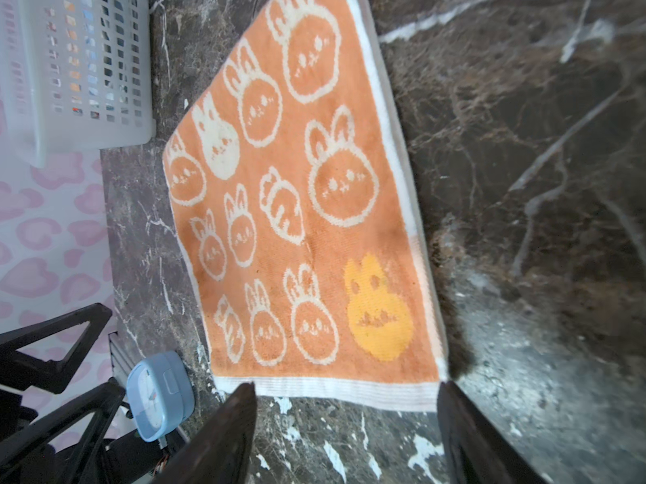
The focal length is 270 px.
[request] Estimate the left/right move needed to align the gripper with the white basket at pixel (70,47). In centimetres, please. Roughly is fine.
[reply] left: 25 centimeters
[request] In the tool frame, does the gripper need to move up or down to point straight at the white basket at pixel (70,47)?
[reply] up
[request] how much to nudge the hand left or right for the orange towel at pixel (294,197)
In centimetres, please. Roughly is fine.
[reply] left: 3 centimeters
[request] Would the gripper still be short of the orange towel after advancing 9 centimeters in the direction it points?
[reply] yes
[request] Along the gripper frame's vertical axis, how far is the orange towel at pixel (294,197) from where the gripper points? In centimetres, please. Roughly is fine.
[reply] up: 3 centimeters
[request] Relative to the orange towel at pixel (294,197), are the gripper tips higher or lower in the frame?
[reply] lower
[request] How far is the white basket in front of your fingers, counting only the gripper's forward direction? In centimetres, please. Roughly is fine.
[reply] 24 centimeters
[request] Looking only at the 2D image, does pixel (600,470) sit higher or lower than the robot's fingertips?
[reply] lower
